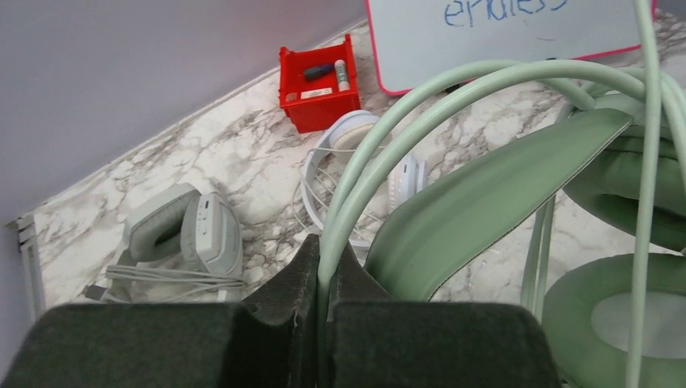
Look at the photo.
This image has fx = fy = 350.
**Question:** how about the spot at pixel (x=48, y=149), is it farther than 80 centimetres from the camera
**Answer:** nope

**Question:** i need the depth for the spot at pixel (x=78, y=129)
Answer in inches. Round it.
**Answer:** 23

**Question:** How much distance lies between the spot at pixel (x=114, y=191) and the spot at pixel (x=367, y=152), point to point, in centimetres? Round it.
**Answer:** 63

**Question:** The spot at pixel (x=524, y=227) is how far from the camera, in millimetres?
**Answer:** 461

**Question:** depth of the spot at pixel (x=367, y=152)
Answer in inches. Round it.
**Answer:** 5

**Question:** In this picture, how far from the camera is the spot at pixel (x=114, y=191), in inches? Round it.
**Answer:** 24

